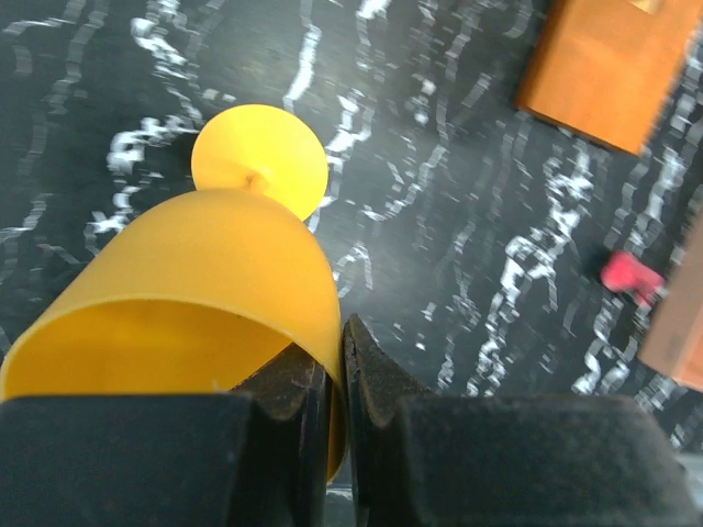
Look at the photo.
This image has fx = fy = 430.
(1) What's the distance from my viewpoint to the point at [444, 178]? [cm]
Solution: Somewhere near 34.2 cm.
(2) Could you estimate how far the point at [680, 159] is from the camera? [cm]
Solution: The point at [680, 159] sits about 39.7 cm away.
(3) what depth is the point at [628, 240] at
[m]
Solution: I'd say 0.414 m.
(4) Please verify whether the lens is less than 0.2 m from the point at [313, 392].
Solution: yes
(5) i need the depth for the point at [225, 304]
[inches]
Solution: 3.7 in from the camera.
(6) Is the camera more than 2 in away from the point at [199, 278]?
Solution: yes
